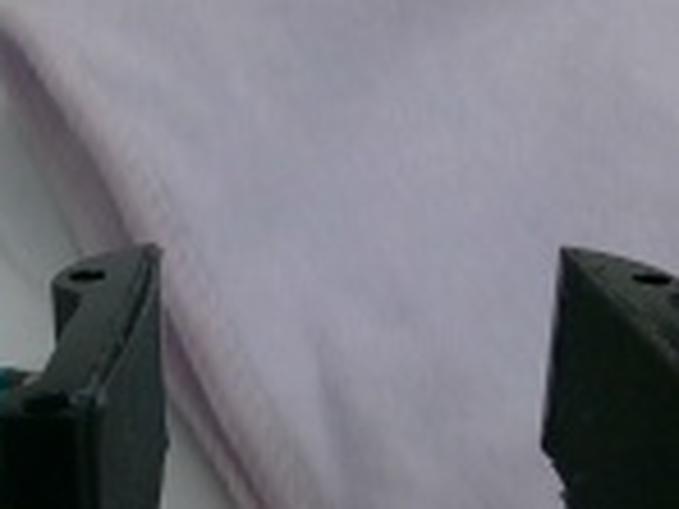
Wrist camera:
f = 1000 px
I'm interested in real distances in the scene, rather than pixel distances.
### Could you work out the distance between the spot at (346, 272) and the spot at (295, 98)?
3.5 cm.

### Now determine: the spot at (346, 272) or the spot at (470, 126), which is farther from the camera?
The spot at (470, 126).

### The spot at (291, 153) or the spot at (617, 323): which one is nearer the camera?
The spot at (617, 323).

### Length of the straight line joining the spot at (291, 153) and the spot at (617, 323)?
8.9 cm.

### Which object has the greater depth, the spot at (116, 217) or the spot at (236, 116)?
The spot at (236, 116).

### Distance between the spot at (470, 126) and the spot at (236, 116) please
4.6 cm.

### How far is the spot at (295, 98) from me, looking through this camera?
17.6 cm.

